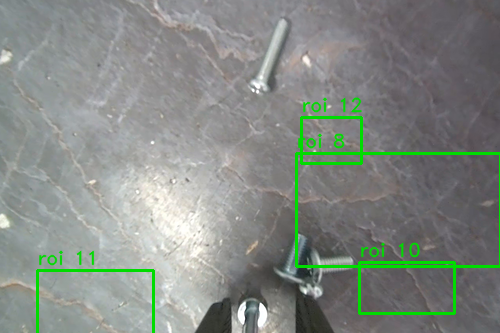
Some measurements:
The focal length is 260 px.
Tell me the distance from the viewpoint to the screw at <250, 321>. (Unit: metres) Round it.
Roughly 0.10 m
